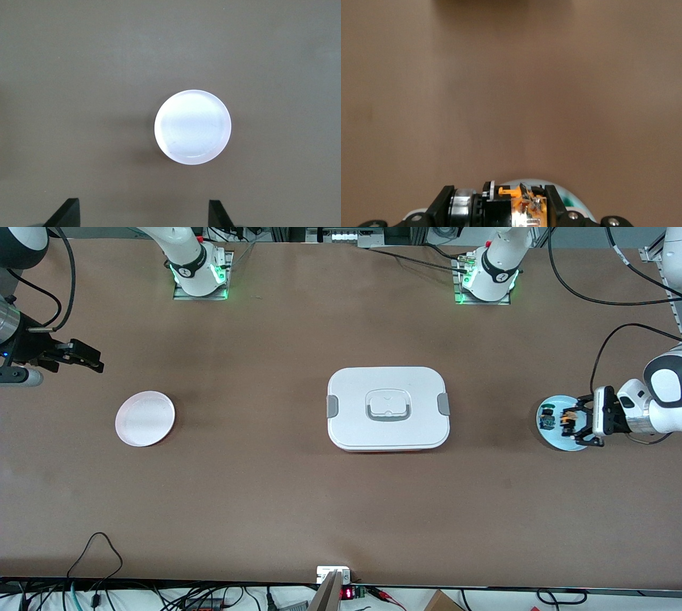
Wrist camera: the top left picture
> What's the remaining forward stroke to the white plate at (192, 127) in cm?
Approx. 38.5 cm.
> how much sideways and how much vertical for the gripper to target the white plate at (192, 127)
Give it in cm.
That's 9.5 cm right and 1.0 cm up.
